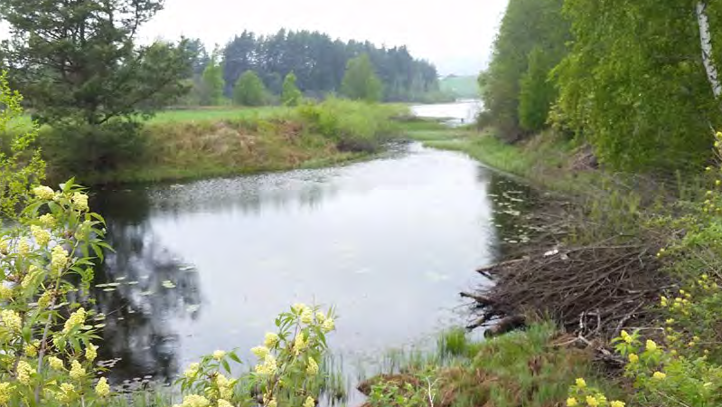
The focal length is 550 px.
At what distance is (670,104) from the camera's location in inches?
439

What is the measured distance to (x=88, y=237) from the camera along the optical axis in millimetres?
2753

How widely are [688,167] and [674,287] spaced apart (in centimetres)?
535

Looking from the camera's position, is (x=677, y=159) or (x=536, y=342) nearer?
(x=536, y=342)

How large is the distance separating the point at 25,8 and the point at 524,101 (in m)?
23.5

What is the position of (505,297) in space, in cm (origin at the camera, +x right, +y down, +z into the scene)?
(265, 171, 997)

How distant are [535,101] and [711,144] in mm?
17873

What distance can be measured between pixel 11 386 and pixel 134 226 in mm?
16516

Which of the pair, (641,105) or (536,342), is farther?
(641,105)

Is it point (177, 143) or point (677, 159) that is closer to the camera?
point (677, 159)

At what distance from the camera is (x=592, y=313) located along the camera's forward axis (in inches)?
317

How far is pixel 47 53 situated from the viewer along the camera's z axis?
2313 cm

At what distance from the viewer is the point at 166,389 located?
7.50m

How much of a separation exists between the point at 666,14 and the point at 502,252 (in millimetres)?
6282

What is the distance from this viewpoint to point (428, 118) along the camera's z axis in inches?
2456

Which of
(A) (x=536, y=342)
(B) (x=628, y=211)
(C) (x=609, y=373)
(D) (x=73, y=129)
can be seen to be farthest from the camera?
(D) (x=73, y=129)

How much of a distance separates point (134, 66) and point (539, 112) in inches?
788

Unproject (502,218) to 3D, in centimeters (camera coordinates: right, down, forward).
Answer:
(442, 46, 1695)

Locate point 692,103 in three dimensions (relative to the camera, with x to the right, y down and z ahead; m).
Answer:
(6.91, -2.08, 11.24)

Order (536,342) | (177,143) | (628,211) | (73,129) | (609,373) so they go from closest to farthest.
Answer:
1. (609,373)
2. (536,342)
3. (628,211)
4. (73,129)
5. (177,143)

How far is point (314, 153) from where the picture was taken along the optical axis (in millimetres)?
34099

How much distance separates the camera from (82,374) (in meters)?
2.81

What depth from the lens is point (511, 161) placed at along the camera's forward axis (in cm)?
2712
